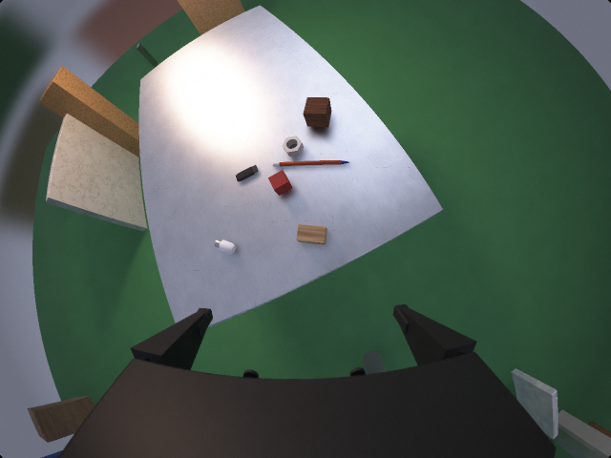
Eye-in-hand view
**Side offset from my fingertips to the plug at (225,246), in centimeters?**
About 12.8 centimeters to the left, I think.

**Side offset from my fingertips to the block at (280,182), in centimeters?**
About 3.4 centimeters to the left, I think.

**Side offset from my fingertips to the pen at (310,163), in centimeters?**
About 1.6 centimeters to the right, I think.

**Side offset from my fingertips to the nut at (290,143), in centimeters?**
About 1.9 centimeters to the left, I think.

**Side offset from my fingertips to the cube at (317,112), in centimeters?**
About 2.8 centimeters to the right, I think.

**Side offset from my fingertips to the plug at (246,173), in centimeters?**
About 10.0 centimeters to the left, I think.

